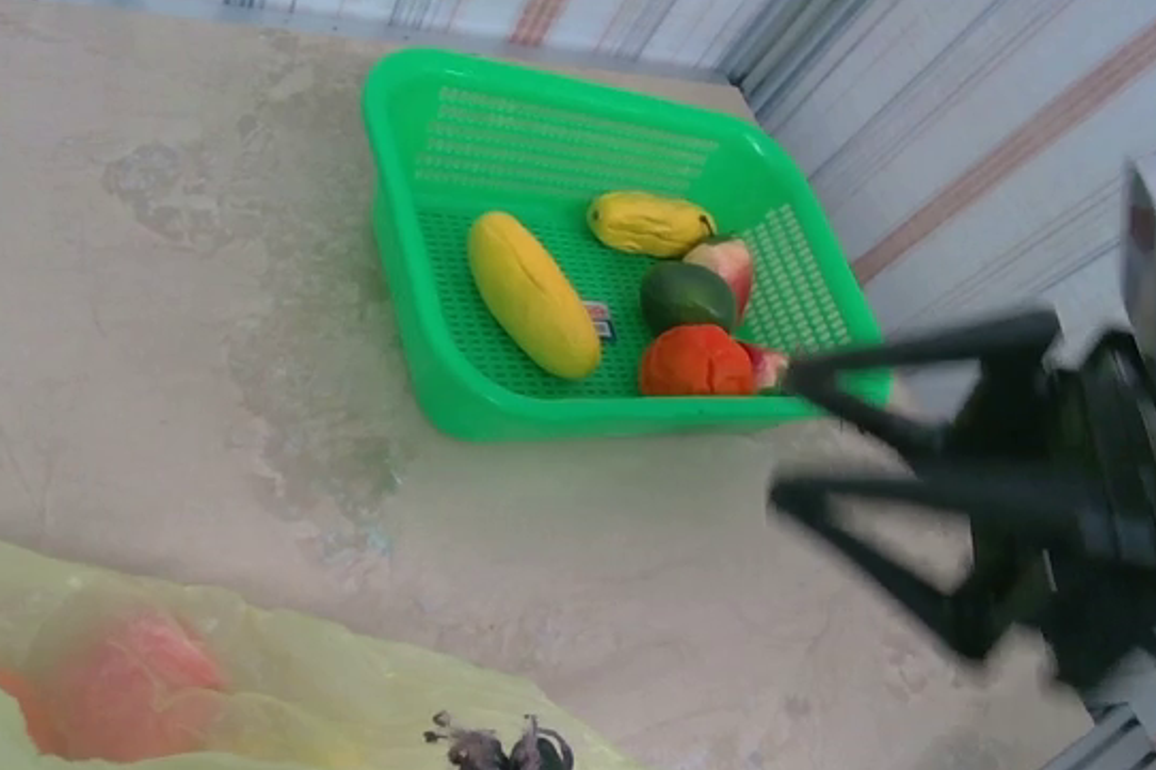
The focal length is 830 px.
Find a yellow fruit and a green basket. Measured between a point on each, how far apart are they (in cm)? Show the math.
Yellow fruit: pixel (532, 299), depth ~ 53.4 cm
Green basket: pixel (474, 135), depth ~ 56.5 cm
Gap in the image plane ~ 12.5 cm
Depth gap = 56.5 - 53.4 = 3.1 cm
Total distance = sqrt(gap in the image plane**2 + depth gap**2) = sqrt(12.5**2 + 3.1**2) = 12.9 cm
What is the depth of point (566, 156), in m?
0.608
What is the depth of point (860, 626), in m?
0.619
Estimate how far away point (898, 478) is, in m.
0.221
